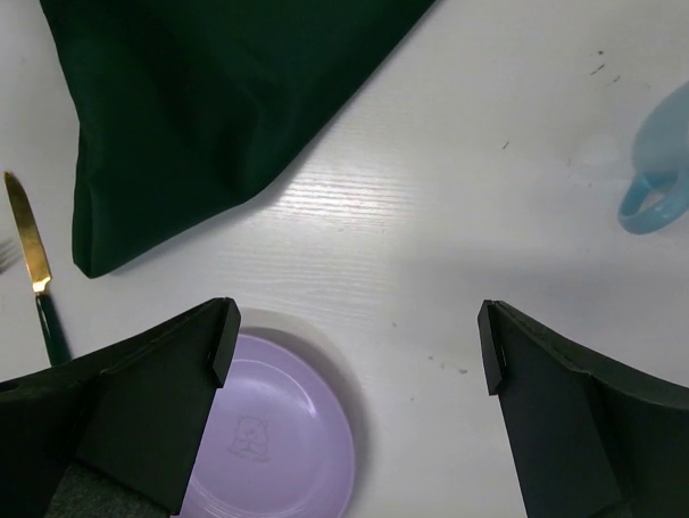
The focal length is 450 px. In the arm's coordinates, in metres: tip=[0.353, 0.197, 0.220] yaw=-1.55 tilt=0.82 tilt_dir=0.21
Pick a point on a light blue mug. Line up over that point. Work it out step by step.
Light blue mug: at (682, 154)
Where the gripper would land: (418, 260)
Error right in the image ~ 0.142 m
Error up in the image ~ 0.065 m
Image right, in the arm's axes = (cos(yaw), sin(yaw)) = (cos(-1.55), sin(-1.55)) = (0.021, -1.000)
Image up, in the arm's axes = (-sin(yaw), cos(yaw)) = (1.000, 0.021)
Move = error right * image right + error up * image up = 0.142 * (0.021, -1.000) + 0.065 * (1.000, 0.021) = (0.068, -0.141) m
Target = tip + move = (0.353, 0.197) + (0.068, -0.141) = (0.421, 0.056) m
Distance to move = sqrt(0.068**2 + (-0.141)**2) = 0.157 m
Lined up already (within 0.02 m)? 0.157 >= 0.02, so no
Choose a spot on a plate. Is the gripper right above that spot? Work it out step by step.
Plate: at (267, 437)
Where the gripper would land: (418, 260)
Error right in the image ~ -0.128 m
Error up in the image ~ -0.155 m
Image right, in the arm's axes = (cos(yaw), sin(yaw)) = (cos(-1.55), sin(-1.55)) = (0.021, -1.000)
Image up, in the arm's axes = (-sin(yaw), cos(yaw)) = (1.000, 0.021)
Move = error right * image right + error up * image up = -0.128 * (0.021, -1.000) + (-0.155) * (1.000, 0.021) = (-0.158, 0.125) m
Target = tip + move = (0.353, 0.197) + (-0.158, 0.125) = (0.195, 0.322) m
Distance to move = sqrt((-0.158)**2 + 0.125**2) = 0.201 m
Lined up (within 0.02 m)? 0.201 >= 0.02, so no
